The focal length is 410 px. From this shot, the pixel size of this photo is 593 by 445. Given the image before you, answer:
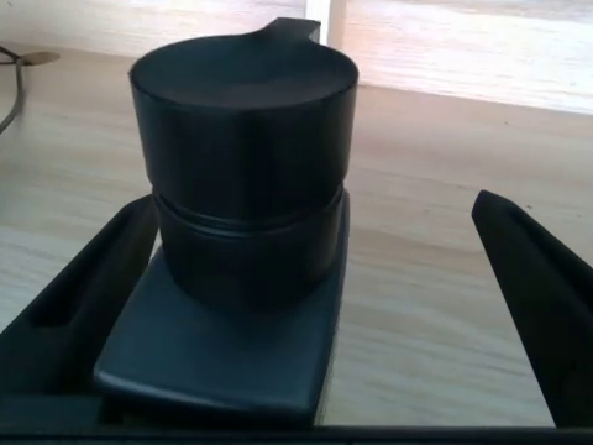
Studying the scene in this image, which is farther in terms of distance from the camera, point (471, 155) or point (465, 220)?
point (471, 155)

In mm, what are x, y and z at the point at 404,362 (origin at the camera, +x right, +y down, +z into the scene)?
(47, 62, 180)

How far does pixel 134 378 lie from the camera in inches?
2.35

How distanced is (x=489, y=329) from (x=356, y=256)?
0.245 feet

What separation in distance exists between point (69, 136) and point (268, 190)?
0.341 meters

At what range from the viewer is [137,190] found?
0.901 ft

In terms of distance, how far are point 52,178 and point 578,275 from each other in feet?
1.010

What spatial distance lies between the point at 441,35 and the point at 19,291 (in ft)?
1.227

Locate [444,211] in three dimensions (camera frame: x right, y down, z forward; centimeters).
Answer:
(9.4, -0.7, 26.1)

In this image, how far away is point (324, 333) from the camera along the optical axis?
6.6cm

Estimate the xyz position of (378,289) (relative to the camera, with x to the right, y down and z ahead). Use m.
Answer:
(0.042, 0.035, 0.211)

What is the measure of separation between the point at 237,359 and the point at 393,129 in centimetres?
31.2

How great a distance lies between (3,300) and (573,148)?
1.304 ft

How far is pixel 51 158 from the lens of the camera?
0.306 meters

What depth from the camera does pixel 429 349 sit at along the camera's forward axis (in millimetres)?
186

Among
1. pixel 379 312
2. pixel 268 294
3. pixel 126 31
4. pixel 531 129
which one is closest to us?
pixel 268 294

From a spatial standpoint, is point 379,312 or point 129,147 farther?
point 129,147

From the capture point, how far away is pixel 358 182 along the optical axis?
0.934 ft

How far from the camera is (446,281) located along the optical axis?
8.53 inches

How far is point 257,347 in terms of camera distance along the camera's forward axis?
6.3 centimetres

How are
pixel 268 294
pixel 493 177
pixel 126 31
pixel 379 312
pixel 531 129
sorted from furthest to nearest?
pixel 126 31 > pixel 531 129 > pixel 493 177 > pixel 379 312 > pixel 268 294

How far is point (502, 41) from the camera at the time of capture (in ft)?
1.168

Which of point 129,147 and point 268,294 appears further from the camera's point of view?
point 129,147
